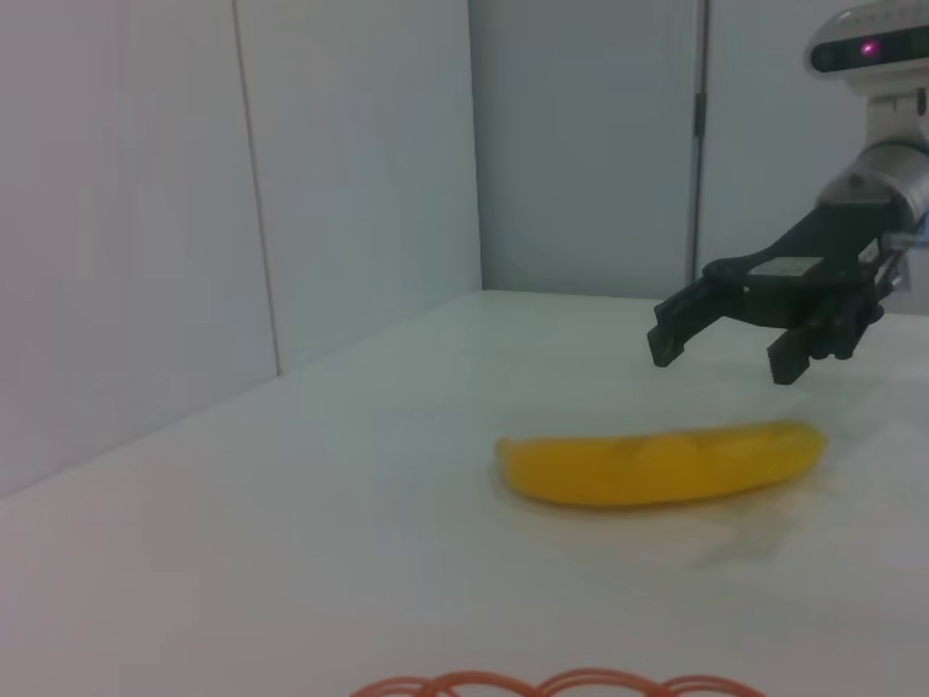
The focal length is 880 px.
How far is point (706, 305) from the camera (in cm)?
47.5
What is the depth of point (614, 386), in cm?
65.5
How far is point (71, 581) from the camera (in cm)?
42.6
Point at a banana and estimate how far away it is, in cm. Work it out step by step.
Pixel: (661, 462)
Opposite edges: (501, 476), (819, 457)
Apparent size = sqrt((819 - 501)^2 + (476 - 457)^2) = 319 px
Actual size: about 17.5 cm
Depth = focal length * actual size / apparent size = 880 * 17.5 / 319 = 48.3 cm
